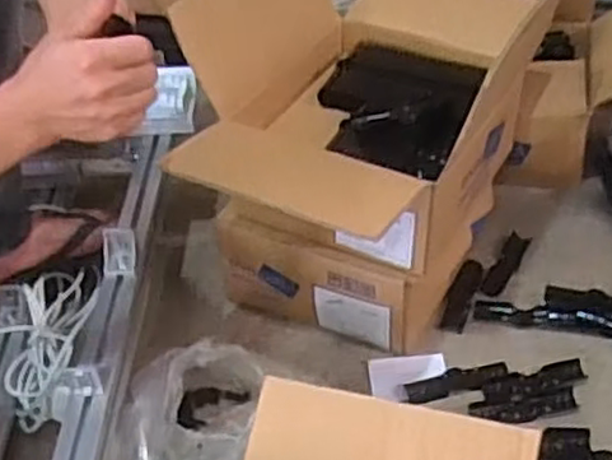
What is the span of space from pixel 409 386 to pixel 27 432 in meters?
0.45

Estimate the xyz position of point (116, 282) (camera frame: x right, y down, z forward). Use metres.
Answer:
(-0.218, 0.061, 1.010)

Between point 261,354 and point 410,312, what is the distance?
0.653 ft

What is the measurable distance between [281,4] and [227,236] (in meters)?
0.32

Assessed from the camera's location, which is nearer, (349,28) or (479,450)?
(479,450)

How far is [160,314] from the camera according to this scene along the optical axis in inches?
47.28

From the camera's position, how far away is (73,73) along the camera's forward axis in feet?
2.30

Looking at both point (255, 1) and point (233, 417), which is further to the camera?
point (255, 1)

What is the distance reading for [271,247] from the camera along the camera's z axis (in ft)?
3.51

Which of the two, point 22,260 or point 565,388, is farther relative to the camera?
point 22,260

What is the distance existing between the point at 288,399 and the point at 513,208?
24.30 inches

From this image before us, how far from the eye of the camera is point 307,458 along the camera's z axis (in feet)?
2.52

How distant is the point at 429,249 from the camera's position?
98.4 centimetres

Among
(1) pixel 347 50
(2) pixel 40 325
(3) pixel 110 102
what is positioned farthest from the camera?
(1) pixel 347 50

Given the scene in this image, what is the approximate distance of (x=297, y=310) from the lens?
1098 mm

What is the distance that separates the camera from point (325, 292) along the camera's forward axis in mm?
1057

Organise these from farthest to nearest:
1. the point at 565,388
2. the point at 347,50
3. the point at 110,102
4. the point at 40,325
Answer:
the point at 347,50 → the point at 40,325 → the point at 565,388 → the point at 110,102

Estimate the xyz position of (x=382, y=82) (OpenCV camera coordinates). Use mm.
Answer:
(101, -193, 1140)

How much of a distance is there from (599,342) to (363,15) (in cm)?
56.9

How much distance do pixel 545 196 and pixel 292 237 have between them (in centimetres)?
45.4

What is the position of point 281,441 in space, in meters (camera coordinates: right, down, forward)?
(-0.022, 0.192, 0.776)

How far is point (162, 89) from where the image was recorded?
122.3cm

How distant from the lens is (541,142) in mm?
1257
